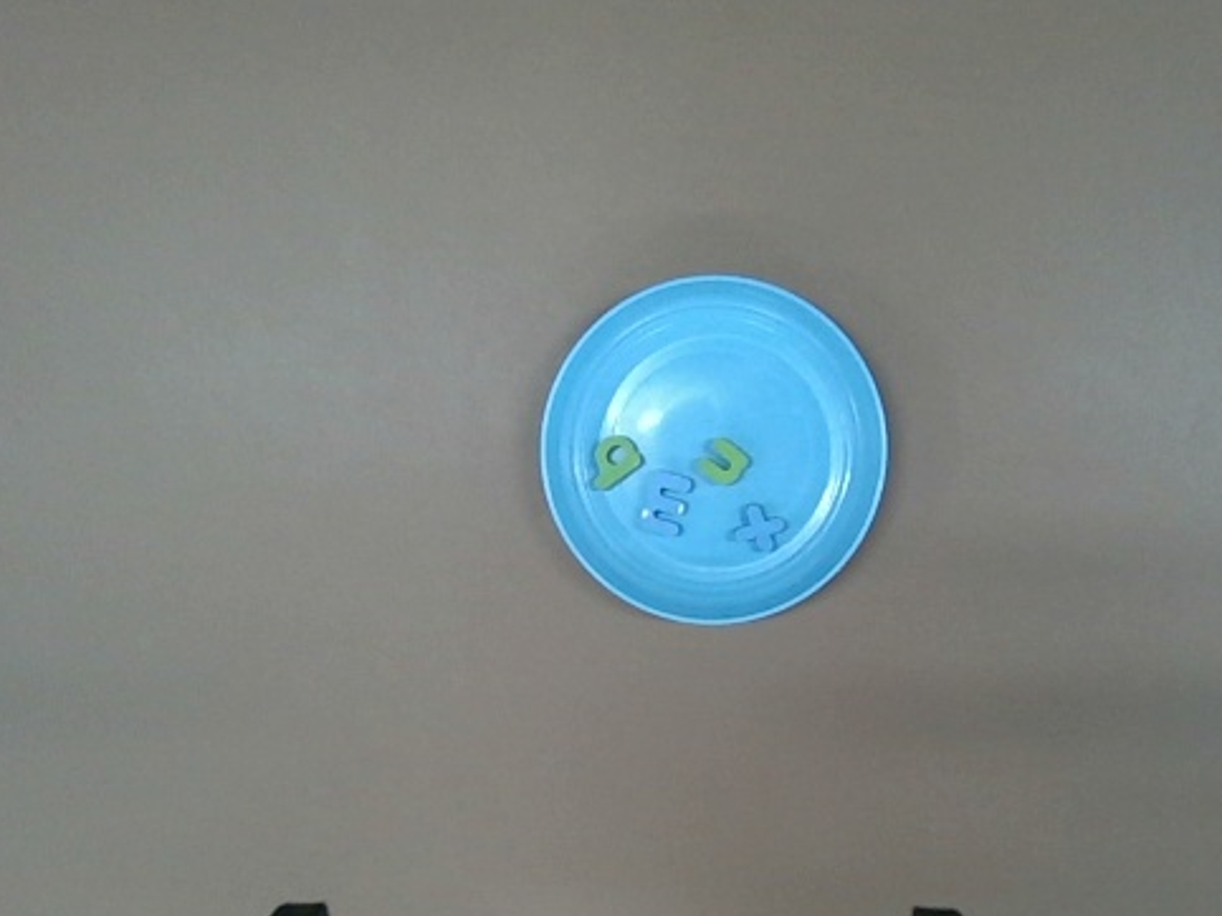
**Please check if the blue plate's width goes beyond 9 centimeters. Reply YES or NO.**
YES

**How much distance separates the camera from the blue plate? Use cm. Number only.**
58.1

